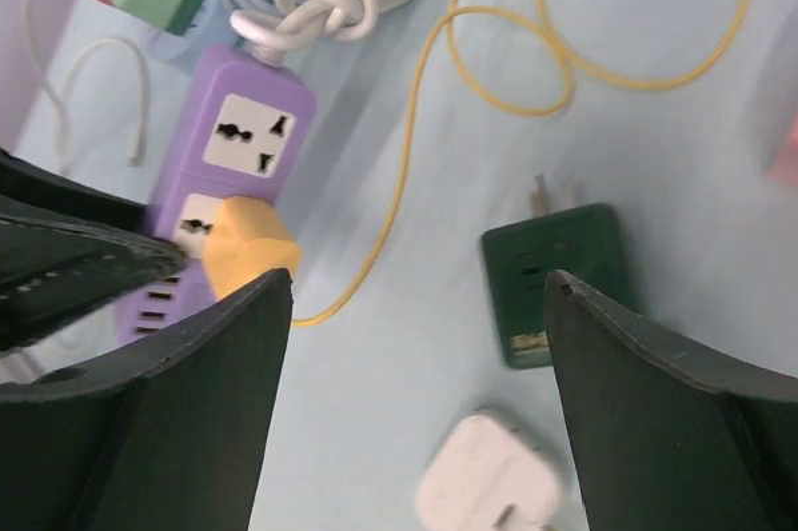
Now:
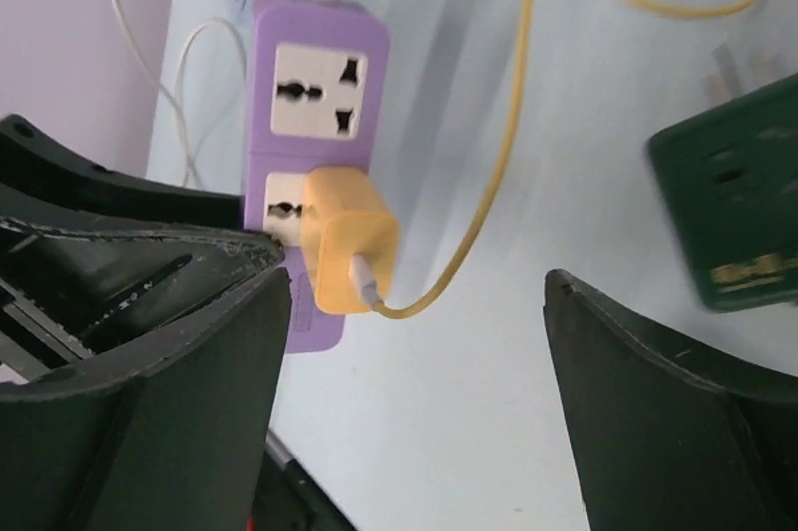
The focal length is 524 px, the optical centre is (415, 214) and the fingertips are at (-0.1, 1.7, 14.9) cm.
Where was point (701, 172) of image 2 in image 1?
[513, 265]
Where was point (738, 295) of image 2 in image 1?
[523, 357]
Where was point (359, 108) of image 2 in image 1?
[279, 155]
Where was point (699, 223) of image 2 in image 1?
[504, 303]
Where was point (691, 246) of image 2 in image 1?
[501, 318]
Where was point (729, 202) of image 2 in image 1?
[528, 290]
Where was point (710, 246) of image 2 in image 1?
[513, 319]
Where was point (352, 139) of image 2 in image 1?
[268, 178]
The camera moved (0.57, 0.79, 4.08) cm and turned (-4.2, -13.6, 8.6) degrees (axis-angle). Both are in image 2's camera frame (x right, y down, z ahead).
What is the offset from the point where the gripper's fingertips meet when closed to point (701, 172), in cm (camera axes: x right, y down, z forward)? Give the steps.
Same point in image 1: (513, 265)
Lens distortion: too large to triangulate
Estimated depth ≈ 15.6 cm
Right of the camera ≈ 8.7 cm
Down from the camera ≈ -1.2 cm
Offset = (right, down, depth) − fingertips = (8.7, -1.2, 15.6) − (-0.1, 1.7, 14.9) = (8.8, -2.9, 0.7) cm
Between the fingers? no
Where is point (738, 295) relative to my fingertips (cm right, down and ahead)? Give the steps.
Same point in image 1: (523, 357)
Lens distortion: too large to triangulate
Estimated depth ≈ 14.9 cm
Right of the camera ≈ 9.4 cm
Down from the camera ≈ 2.4 cm
Offset = (right, down, depth) − fingertips = (9.4, 2.4, 14.9) − (-0.1, 1.7, 14.9) = (9.5, 0.7, 0.0) cm
Between the fingers? no
